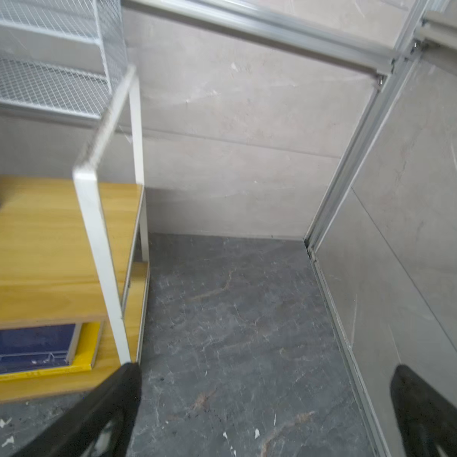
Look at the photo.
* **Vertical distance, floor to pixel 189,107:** 270 millimetres
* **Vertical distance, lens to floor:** 463 millimetres
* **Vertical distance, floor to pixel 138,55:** 330 millimetres
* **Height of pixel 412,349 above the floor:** 101 millimetres
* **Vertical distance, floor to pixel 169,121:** 240 millimetres
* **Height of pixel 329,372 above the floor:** 0 millimetres
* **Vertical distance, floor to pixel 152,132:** 214 millimetres
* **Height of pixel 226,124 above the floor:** 253 millimetres
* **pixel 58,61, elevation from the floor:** 300 millimetres
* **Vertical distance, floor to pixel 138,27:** 364 millimetres
